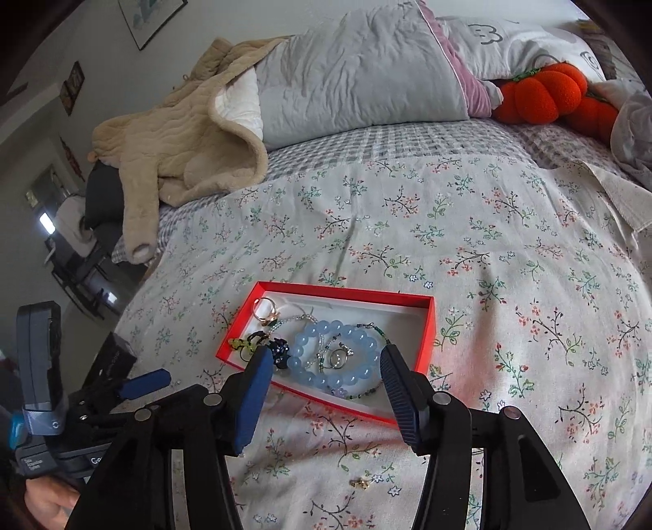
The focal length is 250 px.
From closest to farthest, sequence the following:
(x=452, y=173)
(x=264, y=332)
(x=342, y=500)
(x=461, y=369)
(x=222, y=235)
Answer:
(x=342, y=500)
(x=461, y=369)
(x=264, y=332)
(x=452, y=173)
(x=222, y=235)

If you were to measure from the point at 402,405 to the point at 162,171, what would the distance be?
107.6 centimetres

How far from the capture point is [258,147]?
474mm

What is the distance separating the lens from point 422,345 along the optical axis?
14.9 cm

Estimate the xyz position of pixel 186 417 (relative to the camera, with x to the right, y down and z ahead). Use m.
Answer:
(-0.045, 0.042, 0.064)

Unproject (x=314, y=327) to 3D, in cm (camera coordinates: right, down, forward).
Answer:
(-1.0, 3.4, 21.0)

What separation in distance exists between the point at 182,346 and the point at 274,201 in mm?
306

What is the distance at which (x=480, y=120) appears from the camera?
469 millimetres

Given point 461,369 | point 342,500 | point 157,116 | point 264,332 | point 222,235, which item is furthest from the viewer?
point 157,116

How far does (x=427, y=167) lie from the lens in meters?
0.340

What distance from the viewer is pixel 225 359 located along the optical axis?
0.210 metres

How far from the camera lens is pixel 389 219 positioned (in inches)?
13.77

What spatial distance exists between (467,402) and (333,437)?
4.43 inches

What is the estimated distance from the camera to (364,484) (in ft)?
0.482

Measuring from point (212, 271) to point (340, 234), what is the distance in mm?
236

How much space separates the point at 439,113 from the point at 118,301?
7.925ft

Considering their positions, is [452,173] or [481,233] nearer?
[481,233]

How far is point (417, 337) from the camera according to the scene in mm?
171

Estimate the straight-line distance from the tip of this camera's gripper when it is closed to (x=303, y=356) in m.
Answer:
0.084

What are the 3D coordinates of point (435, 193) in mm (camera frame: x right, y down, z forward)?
(159, -138, 328)

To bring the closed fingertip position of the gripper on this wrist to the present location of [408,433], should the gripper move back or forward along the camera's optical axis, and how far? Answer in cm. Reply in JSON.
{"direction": "back", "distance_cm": 6.2}

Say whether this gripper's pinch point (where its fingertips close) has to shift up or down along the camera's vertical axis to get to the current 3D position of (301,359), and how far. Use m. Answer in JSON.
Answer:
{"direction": "down", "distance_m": 0.025}

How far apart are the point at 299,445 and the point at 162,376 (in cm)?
14.8

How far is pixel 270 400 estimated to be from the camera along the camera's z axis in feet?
0.744

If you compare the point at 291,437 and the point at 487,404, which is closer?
the point at 487,404

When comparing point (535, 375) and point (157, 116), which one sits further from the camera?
point (157, 116)

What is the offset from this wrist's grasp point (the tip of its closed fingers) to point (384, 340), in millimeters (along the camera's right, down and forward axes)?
(42, 4, 54)
